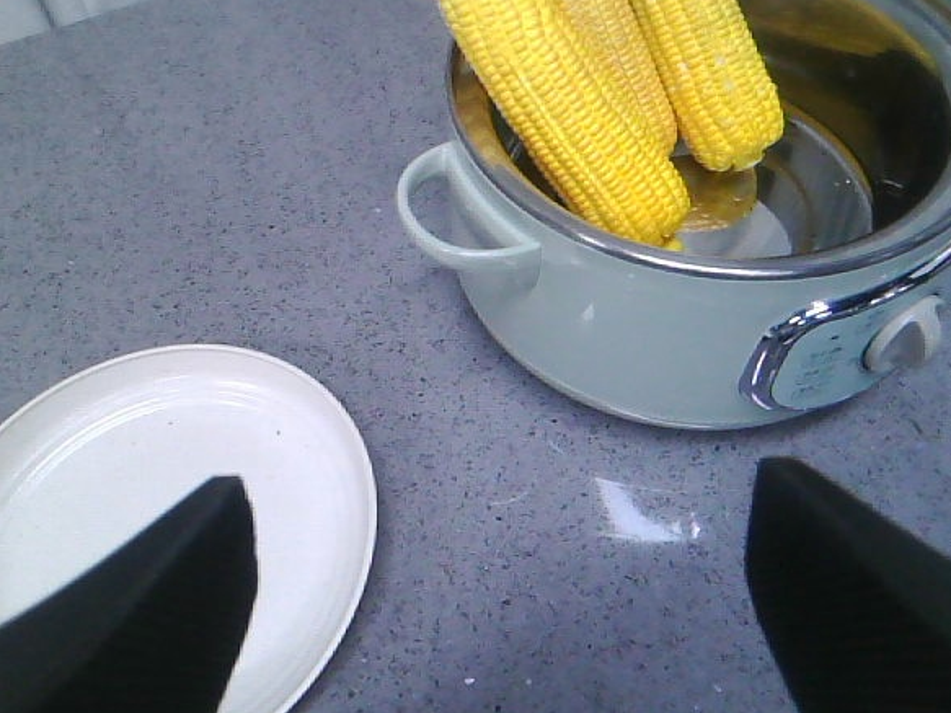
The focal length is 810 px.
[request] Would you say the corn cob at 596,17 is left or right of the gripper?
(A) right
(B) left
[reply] A
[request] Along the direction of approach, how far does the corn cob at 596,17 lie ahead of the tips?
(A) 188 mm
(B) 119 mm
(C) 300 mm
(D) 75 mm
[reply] C
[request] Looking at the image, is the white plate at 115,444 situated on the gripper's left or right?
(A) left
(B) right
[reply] A
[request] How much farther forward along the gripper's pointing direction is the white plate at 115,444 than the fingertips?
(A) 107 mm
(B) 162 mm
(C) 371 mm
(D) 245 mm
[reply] D
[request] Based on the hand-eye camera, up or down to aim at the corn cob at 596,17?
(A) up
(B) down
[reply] A
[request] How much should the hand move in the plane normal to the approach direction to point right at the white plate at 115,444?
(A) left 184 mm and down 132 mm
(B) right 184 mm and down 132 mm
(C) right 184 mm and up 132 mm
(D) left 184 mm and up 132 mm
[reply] A
